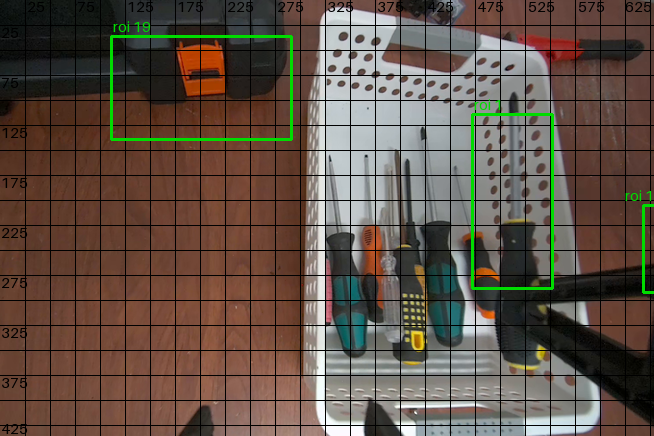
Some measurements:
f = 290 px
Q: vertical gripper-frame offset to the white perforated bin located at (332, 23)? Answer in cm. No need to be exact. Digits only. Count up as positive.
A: 13
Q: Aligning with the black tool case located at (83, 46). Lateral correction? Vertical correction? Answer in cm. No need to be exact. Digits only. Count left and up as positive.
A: [17, 12]
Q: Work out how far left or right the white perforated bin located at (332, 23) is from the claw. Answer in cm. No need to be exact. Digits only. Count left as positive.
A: -4
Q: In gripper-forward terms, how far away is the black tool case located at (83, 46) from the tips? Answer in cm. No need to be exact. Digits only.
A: 22
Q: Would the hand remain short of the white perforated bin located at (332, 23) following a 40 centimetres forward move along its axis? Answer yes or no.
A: no
